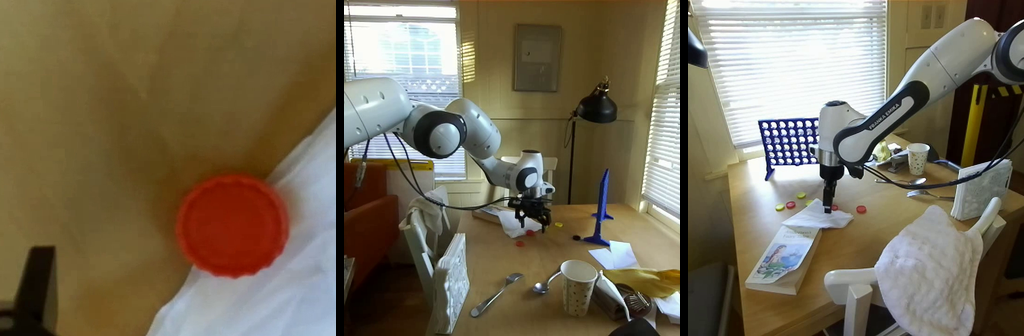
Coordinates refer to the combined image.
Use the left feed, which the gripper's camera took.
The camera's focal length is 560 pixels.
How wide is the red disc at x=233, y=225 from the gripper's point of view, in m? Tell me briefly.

The physical width of the red disc at x=233, y=225 comes out to 0.032 m.

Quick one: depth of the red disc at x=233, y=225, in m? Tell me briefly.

The camera is separated from the red disc at x=233, y=225 by 0.162 m.

